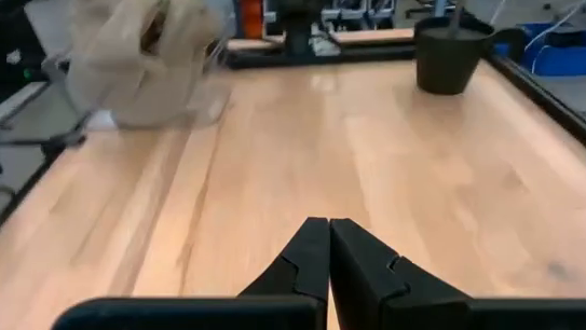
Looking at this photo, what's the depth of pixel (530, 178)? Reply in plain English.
From where the picture was taken, pixel (530, 178) is about 0.414 m away.
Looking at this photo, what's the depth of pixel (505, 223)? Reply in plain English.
From where the picture was taken, pixel (505, 223) is about 0.362 m away.
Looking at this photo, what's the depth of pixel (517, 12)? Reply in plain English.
From where the picture was taken, pixel (517, 12) is about 3.068 m away.
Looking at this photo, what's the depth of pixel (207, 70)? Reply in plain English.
From where the picture was taken, pixel (207, 70) is about 0.562 m away.
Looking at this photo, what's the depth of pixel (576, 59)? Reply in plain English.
From where the picture was taken, pixel (576, 59) is about 2.297 m away.
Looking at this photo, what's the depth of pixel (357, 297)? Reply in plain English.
From where the picture was taken, pixel (357, 297) is about 0.073 m away.
